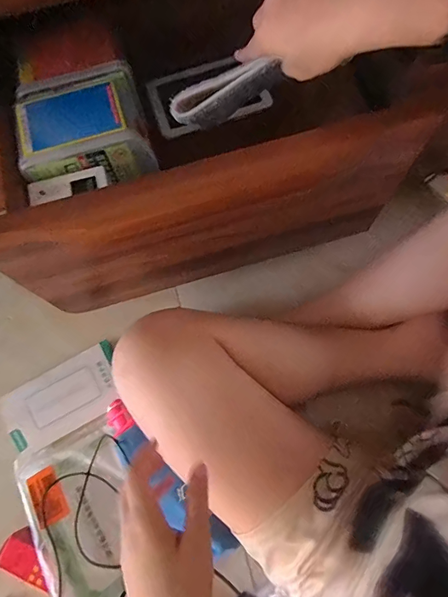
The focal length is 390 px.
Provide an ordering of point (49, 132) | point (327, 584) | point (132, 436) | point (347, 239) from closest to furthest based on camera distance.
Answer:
point (327, 584)
point (49, 132)
point (132, 436)
point (347, 239)

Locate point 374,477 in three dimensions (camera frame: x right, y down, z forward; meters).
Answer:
(0.170, 0.202, 0.435)

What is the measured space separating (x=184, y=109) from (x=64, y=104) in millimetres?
175

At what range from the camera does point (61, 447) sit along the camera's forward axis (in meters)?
0.56

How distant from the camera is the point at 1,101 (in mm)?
497

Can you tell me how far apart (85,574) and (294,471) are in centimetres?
31.1

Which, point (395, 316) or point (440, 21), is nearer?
point (440, 21)

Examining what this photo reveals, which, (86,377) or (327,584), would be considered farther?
(86,377)

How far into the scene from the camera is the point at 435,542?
0.29m

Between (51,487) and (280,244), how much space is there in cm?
47.5

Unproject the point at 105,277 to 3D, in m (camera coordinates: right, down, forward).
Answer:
(-0.149, -0.027, 0.488)

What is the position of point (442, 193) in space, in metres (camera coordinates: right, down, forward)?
(0.355, -0.170, 0.627)

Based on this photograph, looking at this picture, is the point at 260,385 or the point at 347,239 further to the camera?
the point at 347,239

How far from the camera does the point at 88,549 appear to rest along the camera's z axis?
1.667 ft

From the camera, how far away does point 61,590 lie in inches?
18.94

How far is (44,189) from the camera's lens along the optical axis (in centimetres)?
46.5

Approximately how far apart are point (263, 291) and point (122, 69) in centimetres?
37.1

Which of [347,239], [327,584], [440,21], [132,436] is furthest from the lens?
[347,239]

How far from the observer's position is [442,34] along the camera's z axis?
26.9cm

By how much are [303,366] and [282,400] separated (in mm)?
53

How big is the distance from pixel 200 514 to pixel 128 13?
0.62m

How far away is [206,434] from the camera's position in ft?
1.36

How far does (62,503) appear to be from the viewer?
1.752 ft
